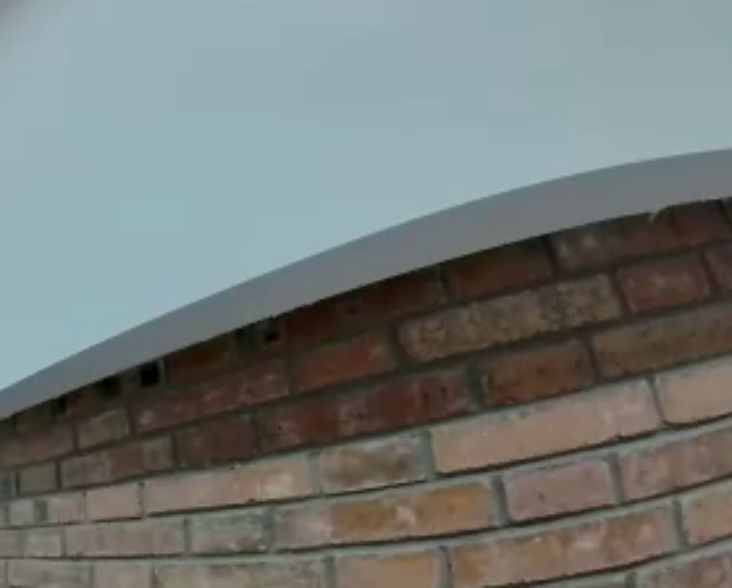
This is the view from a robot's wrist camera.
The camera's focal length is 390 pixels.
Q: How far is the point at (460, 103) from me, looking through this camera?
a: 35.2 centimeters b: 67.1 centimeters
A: a
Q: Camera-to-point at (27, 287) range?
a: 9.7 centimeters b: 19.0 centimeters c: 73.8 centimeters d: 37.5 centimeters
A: d
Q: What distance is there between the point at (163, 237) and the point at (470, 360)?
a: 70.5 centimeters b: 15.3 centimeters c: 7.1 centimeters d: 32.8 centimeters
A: d
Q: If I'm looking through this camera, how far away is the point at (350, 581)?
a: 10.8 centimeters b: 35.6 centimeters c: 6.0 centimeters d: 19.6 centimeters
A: b
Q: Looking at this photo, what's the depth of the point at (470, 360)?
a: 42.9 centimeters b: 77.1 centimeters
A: a
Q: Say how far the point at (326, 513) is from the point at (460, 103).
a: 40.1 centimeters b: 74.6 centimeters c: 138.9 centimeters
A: a
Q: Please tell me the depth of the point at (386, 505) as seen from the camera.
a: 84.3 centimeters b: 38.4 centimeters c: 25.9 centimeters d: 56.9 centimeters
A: b
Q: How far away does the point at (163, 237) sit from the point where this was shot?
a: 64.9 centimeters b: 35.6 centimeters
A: b
